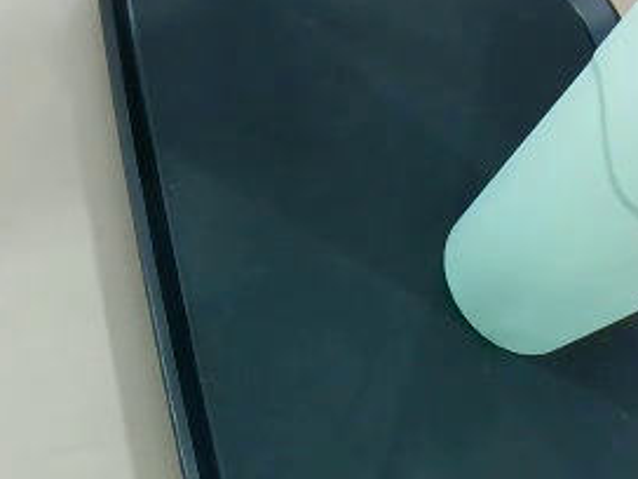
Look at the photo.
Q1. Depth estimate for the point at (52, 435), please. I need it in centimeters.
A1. Maybe 25.7cm.

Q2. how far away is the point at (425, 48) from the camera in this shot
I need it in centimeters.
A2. It's 38.2cm away.

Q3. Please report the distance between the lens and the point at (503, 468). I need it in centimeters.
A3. 29.9cm from the camera.

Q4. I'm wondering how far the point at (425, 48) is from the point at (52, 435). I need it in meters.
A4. It's about 0.237m.

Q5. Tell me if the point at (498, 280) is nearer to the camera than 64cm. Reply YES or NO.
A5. YES

